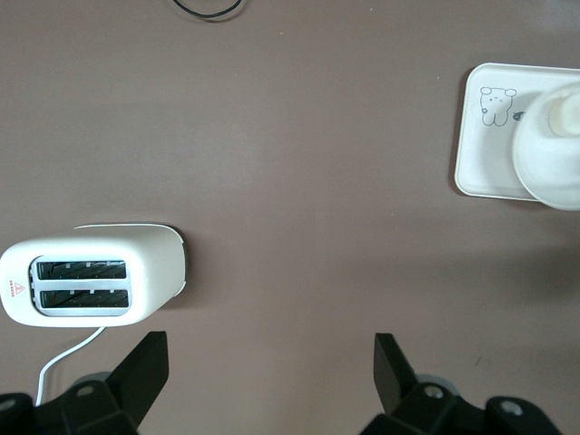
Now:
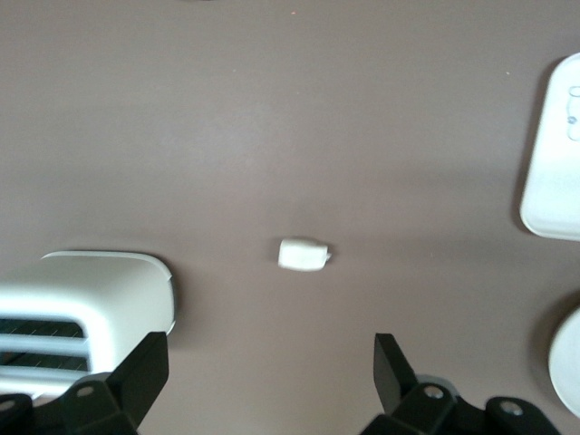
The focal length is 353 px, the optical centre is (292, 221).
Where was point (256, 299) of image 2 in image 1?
[254, 259]
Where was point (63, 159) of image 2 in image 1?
[92, 147]
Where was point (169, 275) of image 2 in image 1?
[182, 241]
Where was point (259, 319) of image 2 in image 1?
[257, 276]
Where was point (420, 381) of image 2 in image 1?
on the gripper
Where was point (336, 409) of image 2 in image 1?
[323, 350]
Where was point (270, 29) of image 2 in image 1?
[264, 45]
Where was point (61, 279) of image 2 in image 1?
[100, 236]
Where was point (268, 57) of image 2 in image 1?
[262, 66]
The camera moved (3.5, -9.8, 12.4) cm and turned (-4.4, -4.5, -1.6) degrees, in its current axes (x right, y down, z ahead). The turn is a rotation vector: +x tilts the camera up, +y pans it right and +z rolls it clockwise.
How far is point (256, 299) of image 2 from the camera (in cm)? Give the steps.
Match in image 1: (254, 259)
Lens distortion: small
Corrected for the turn = (254, 259) rotated by (4.4, 4.5, 1.6) degrees = (281, 231)
Shift in y = 231 - 299 = -68 px
Pixels from centre = 231 - 221 = 10 px
Depth = (focal length * move down - pixels from centre * move ahead) / shift = (353 * (-9.8) - 10 * 12.4) / (-68) = (-3459.4 - 124) / (-68) = -3583.4 / (-68) = 52.7 cm
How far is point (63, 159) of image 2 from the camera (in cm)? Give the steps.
Match in image 1: (92, 147)
Lens distortion: small
Corrected for the turn = (92, 147) rotated by (4.4, 4.5, 1.6) degrees = (126, 117)
Shift in x = 126 - 63 = 63 px
Pixels from centre = 126 - 292 = -166 px
Depth = (focal length * move right - pixels from centre * move ahead) / shift = (353 * 3.5 - (-166) * 12.4) / 63 = (1235.5 - (-2058.4)) / 63 = 3293.9 / 63 = 52.3 cm
